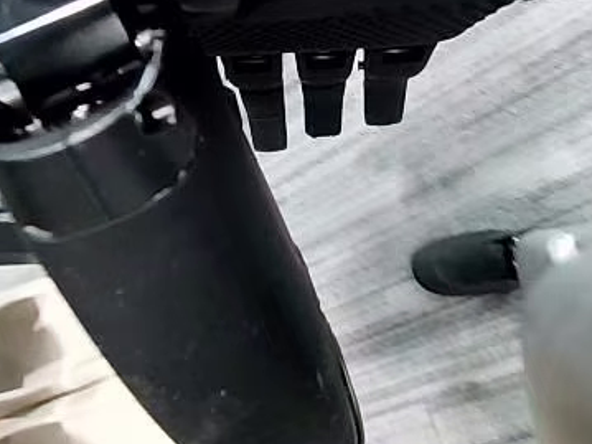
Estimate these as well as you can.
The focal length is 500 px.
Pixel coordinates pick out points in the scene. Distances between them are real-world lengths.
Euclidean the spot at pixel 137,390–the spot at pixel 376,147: 61.3 centimetres
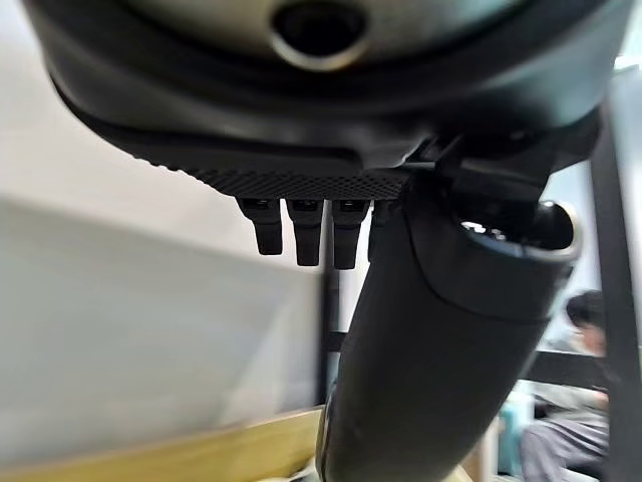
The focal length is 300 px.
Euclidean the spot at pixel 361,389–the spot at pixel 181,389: 18.1 centimetres
